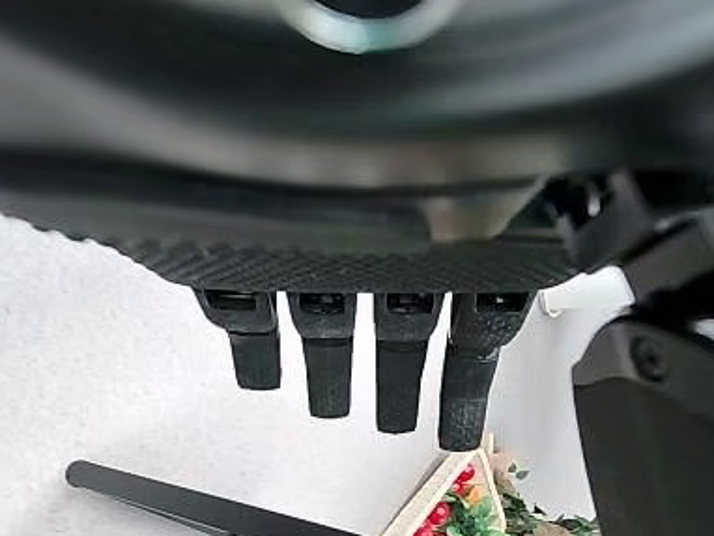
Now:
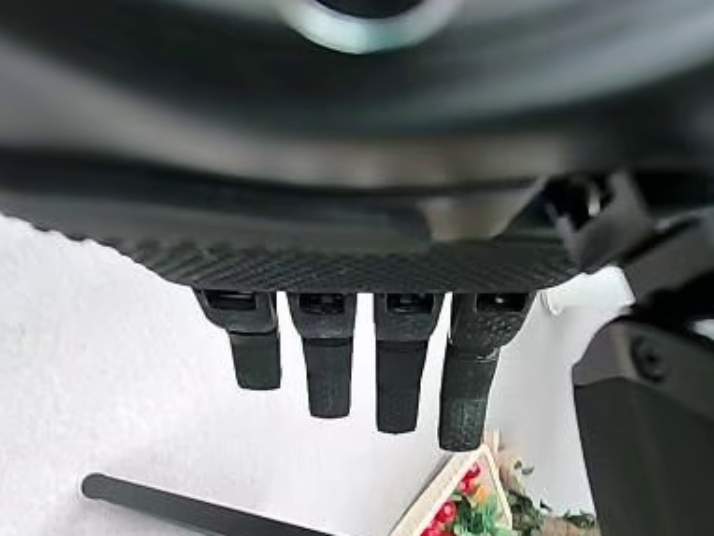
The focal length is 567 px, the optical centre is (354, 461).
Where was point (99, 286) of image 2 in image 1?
[90, 269]
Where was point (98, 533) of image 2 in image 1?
[81, 522]
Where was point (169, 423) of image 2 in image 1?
[158, 412]
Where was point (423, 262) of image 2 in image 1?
on the gripper
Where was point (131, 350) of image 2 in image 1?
[121, 335]
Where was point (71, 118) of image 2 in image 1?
on the gripper
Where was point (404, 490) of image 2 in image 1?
[398, 489]
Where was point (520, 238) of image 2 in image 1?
on the gripper
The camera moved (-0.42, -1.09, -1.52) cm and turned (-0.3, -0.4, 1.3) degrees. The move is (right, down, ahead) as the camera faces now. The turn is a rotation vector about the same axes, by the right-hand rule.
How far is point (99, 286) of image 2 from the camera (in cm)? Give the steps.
In image 1: (90, 269)
Lens distortion: small
With the camera's turn undone = (90, 269) rotated by (0.3, 0.4, -1.3) degrees = (90, 272)
Disparity in y = 272 − 286 = -14 px
Pixels from centre = 272 − 461 = -189 px
Depth = (focal length × move down − pixels from centre × move ahead) / disparity = (567 × (-1.09) − (-189) × (-1.52)) / (-14) = (-618.03 − 287.28) / (-14) = -905.31 / (-14) = 64.7 cm
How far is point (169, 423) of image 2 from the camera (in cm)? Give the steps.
In image 1: (158, 412)
Lens distortion: small
With the camera's turn undone = (158, 412) rotated by (0.3, 0.4, -1.3) degrees = (161, 414)
Disparity in y = 414 − 423 = -9 px, too small to triangulate
Depth by eye ≈ 73.1 cm
